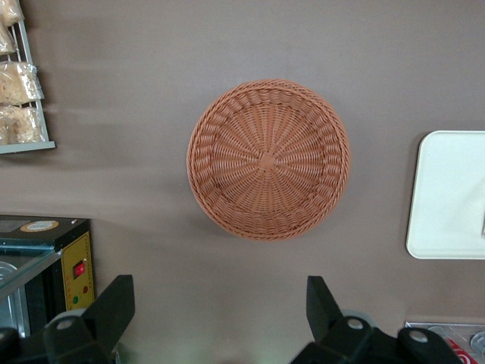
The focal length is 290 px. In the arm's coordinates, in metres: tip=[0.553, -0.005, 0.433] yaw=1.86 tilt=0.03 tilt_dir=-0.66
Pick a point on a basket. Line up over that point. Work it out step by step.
Basket: pixel (268, 155)
Where the gripper would land: (242, 173)
Error right in the image: about 0.051 m
Error up in the image: about 0.035 m
Image right, in the arm's axes = (cos(yaw), sin(yaw)) = (cos(1.86), sin(1.86)) = (-0.285, 0.958)
Image up, in the arm's axes = (-sin(yaw), cos(yaw)) = (-0.958, -0.285)
Move = error right * image right + error up * image up = 0.051 * (-0.285, 0.958) + 0.035 * (-0.958, -0.285) = (-0.048, 0.039) m
Target = tip + move = (0.553, -0.005) + (-0.048, 0.039) = (0.505, 0.034) m
Length of the move = sqrt((-0.048)^2 + 0.039^2) = 0.062 m
Lined up to begin with (within 0.02 m)? 0.062 >= 0.02, so no
